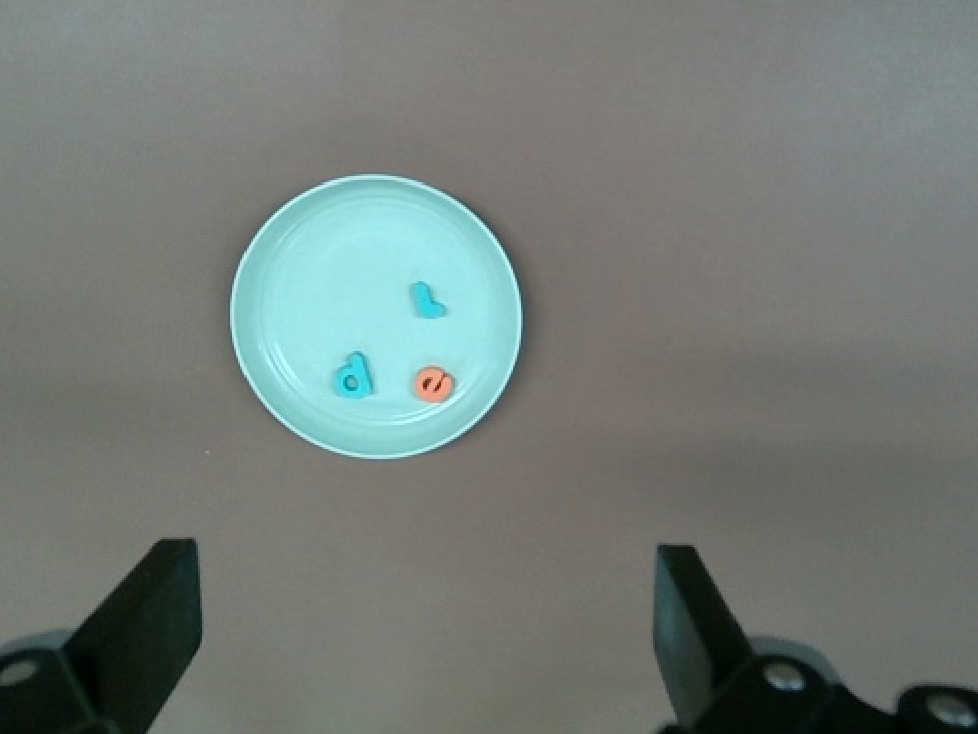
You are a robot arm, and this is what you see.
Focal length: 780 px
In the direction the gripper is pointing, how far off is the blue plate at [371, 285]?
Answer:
Approximately 38.5 centimetres
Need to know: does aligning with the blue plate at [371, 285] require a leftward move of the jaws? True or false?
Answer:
True
